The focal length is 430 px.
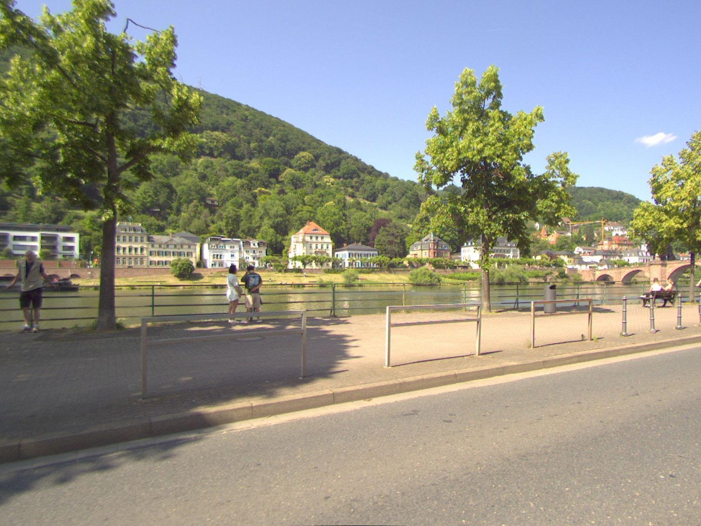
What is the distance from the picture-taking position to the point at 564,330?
1059 centimetres

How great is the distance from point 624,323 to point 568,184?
15.0 ft

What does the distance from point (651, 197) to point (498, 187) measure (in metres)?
11.2

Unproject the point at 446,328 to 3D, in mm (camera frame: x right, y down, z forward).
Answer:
(2428, 1592, 10798)

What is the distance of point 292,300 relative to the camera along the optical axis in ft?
44.4

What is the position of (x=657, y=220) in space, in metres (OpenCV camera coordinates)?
(16.00, -2.11, 22.16)

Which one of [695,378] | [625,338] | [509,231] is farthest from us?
[509,231]

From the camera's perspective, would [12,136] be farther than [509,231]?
No

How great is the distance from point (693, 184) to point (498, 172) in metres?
11.0

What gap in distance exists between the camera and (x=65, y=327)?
11.0 m

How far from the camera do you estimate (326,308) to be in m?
14.0

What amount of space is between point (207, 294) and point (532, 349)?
869cm

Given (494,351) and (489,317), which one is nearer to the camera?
(494,351)

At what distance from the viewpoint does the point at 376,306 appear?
14.7 m

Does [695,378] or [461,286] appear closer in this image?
[695,378]

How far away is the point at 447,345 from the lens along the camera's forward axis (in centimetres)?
840

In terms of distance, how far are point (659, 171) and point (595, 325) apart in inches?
521

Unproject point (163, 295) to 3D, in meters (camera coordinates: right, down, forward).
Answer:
(-5.09, 0.86, 11.89)

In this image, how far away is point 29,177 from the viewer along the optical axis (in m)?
10.3

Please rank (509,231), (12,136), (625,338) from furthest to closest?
(509,231), (12,136), (625,338)

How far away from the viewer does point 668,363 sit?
733 centimetres

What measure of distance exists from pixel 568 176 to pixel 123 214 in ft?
43.1

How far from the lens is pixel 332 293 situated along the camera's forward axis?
46.0 ft
